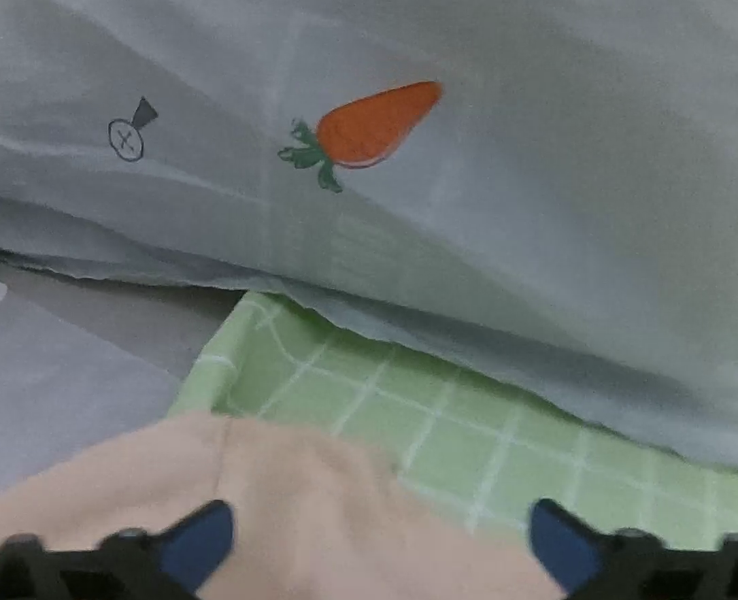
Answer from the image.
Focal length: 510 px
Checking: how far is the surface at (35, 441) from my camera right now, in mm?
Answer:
230mm
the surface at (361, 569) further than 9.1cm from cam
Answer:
yes
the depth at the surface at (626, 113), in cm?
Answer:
16.7cm
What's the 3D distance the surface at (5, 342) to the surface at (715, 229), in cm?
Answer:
44.0cm
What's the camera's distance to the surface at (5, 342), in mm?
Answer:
308mm
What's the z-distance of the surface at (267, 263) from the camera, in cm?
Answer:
28.4cm
